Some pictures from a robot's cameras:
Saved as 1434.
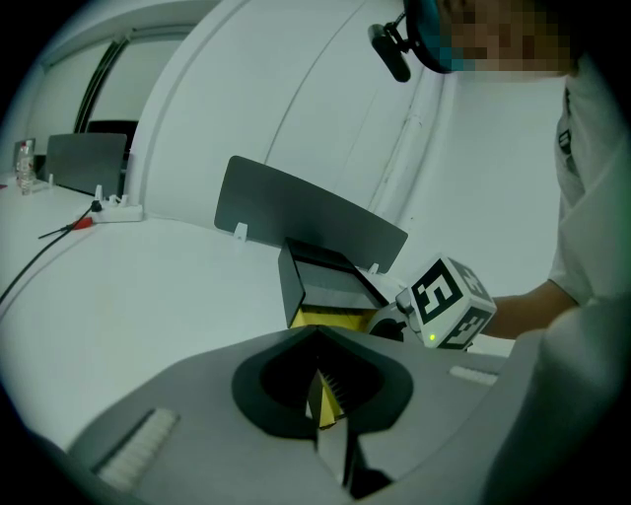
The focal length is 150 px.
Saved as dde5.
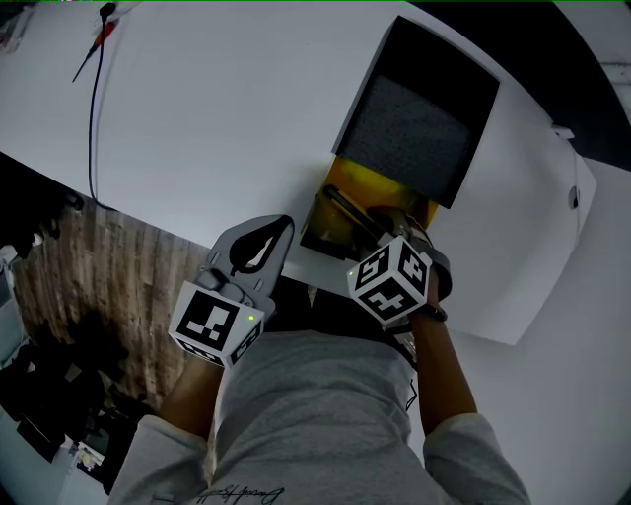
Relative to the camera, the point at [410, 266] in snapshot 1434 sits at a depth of thirty-one inches.
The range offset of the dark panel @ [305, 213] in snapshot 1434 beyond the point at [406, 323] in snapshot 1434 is thirteen inches.
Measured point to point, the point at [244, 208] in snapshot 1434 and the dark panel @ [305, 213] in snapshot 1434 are eight inches apart.
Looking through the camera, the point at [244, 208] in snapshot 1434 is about seventeen inches away.
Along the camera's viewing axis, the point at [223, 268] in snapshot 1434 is twelve inches out.
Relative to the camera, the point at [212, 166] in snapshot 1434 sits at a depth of eighteen inches.
